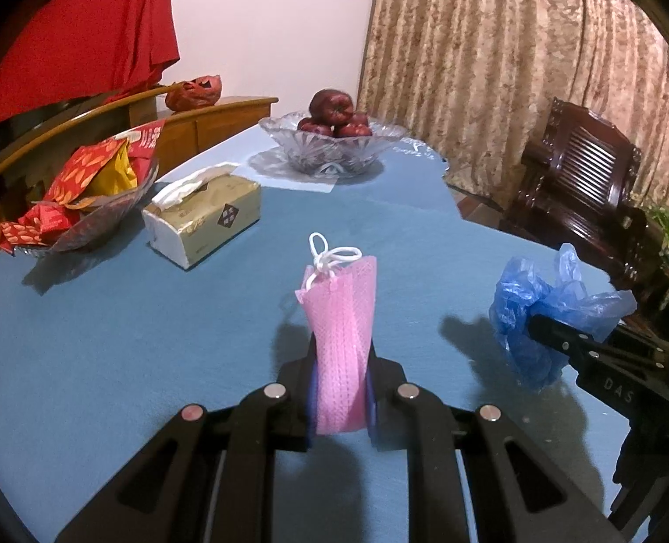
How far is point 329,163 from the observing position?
42.4cm

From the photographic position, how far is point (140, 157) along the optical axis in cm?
30.6

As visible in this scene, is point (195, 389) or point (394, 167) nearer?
point (195, 389)

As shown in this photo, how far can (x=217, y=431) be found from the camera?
6.1cm

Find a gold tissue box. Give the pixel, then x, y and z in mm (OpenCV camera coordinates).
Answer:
[203,214], at (-127, -56, 236)

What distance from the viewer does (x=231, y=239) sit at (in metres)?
0.29

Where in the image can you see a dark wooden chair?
(580,177)

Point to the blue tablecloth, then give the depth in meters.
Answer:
(164, 339), 0.185 meters

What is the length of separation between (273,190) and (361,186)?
0.15 m

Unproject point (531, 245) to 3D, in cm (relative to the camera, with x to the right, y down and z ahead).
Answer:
(28.9, -4.0, 31.7)

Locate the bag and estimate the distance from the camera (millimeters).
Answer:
[528,304], 151 millimeters

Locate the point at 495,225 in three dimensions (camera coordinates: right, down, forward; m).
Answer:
(1.016, -0.297, 1.472)

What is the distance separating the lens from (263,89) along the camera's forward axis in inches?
53.11

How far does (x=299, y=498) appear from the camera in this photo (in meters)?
0.11

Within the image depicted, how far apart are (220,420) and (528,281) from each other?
7.60 inches

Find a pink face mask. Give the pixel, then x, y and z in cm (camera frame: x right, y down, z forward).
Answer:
[343, 321], at (0.4, 1.9, 10.2)

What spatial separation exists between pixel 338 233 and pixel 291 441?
10.42 inches

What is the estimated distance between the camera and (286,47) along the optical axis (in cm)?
126.0

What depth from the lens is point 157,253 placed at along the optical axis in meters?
0.27

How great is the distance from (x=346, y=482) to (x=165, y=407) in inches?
5.12

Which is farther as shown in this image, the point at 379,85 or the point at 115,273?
the point at 379,85

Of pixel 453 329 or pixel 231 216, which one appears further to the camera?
pixel 231 216
